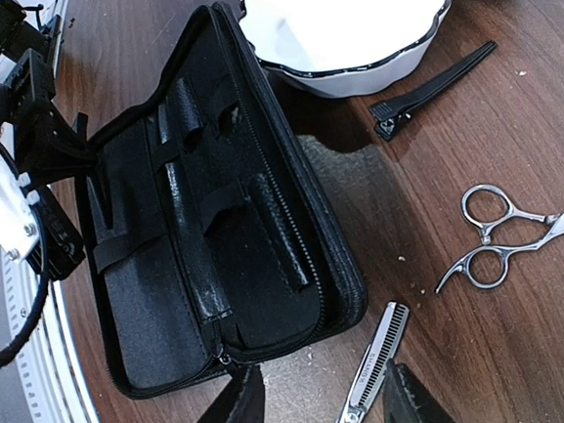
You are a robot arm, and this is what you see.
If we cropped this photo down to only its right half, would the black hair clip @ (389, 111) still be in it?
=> yes
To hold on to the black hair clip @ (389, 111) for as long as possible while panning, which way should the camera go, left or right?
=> right
